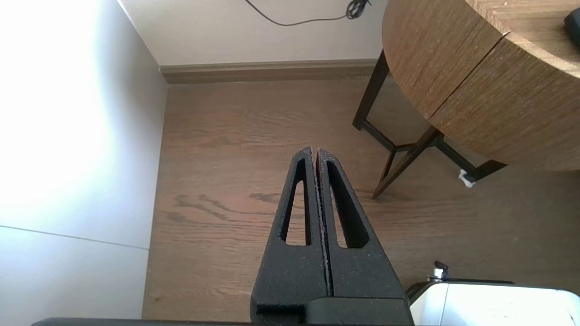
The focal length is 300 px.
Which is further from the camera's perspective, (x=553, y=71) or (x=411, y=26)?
(x=411, y=26)

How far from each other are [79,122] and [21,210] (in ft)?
0.594

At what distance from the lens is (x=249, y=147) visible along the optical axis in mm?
867

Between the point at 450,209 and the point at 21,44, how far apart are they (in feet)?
3.084

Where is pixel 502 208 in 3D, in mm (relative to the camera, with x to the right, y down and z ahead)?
(576, 113, 797)

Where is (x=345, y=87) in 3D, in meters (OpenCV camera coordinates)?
(0.172, -0.249, 0.930)

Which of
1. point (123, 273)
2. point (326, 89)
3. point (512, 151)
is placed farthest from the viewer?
point (326, 89)

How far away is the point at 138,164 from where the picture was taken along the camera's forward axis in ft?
2.400

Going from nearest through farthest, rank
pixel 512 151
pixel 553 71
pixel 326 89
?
pixel 553 71 < pixel 512 151 < pixel 326 89

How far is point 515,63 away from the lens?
0.898 feet

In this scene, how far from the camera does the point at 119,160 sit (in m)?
0.648

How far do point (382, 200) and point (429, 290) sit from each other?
338 mm

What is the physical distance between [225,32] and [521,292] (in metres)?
0.818

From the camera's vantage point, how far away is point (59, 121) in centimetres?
47.4

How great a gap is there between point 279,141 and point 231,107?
0.614ft

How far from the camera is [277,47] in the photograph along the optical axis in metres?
0.809

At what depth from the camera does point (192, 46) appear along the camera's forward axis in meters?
0.792

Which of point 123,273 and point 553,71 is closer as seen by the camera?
point 553,71

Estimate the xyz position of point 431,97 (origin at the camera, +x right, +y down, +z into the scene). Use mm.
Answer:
(184, -90, 383)

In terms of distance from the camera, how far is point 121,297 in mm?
650

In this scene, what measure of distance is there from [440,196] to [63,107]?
0.869m

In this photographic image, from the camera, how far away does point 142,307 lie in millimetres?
744

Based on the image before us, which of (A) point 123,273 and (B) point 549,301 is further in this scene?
(A) point 123,273
